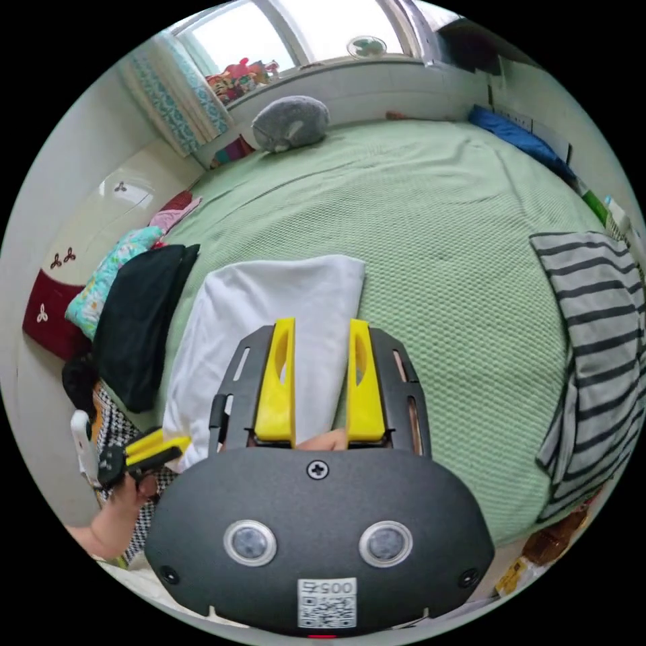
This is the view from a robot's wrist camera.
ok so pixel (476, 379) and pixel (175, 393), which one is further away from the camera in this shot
pixel (175, 393)
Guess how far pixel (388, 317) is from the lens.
19.4 cm
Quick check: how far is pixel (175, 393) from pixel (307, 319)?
26.4 cm
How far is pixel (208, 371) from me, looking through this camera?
24.9 cm
